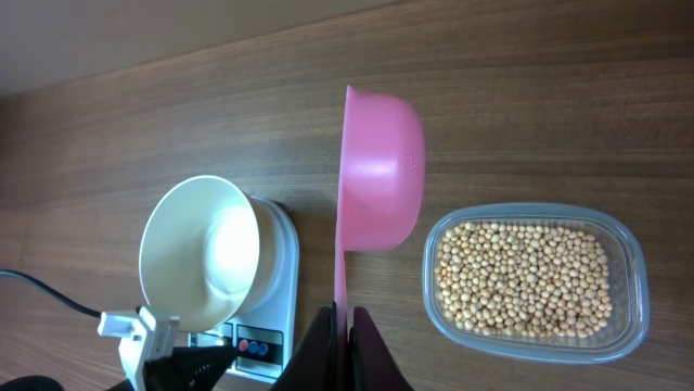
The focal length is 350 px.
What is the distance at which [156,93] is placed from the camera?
0.614 meters

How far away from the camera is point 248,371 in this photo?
0.420 m

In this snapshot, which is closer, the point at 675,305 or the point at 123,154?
the point at 675,305

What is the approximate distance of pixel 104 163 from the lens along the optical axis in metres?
0.630

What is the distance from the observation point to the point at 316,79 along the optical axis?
488 mm

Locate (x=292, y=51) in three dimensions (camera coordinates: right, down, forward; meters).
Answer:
(-0.075, -0.210, 0.516)

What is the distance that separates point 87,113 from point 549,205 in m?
0.798

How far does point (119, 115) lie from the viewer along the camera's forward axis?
64.2 centimetres

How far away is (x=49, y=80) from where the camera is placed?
73.4 centimetres

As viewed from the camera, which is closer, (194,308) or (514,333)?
(514,333)

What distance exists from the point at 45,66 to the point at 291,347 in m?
0.727

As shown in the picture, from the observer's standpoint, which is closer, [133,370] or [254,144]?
[133,370]

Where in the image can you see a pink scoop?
[380, 163]

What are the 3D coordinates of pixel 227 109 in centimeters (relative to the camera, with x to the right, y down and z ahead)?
(-17.9, -13.2, 54.2)

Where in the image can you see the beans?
(526, 273)

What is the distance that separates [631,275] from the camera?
10.14 inches

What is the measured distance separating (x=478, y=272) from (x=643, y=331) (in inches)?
4.51

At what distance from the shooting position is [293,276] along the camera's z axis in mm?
418

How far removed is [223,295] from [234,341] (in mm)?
59
